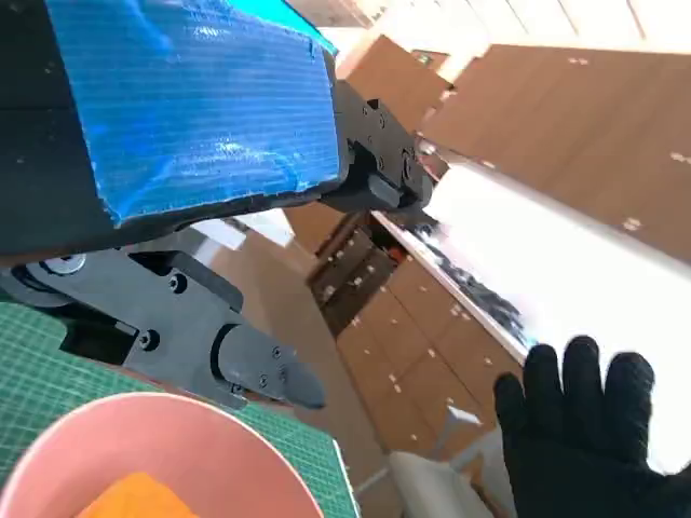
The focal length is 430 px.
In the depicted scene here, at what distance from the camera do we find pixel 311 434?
0.483 metres

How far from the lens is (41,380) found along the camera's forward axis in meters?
0.341

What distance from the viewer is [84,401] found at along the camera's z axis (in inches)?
13.67

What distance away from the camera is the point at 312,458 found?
1.473ft

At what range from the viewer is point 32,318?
1.288 feet

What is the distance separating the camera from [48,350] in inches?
14.63

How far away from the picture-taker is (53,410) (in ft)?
1.066
